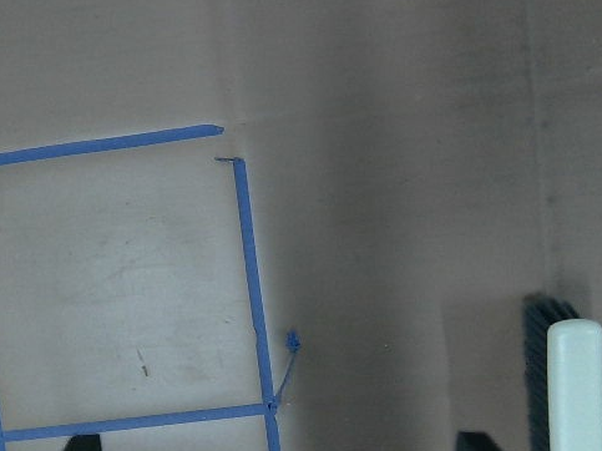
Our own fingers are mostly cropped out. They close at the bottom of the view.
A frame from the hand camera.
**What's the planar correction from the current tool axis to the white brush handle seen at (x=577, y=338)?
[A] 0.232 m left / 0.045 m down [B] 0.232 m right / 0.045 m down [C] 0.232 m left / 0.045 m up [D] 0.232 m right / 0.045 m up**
B

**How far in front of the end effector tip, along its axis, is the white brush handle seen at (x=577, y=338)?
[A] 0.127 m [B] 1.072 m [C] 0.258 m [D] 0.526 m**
C

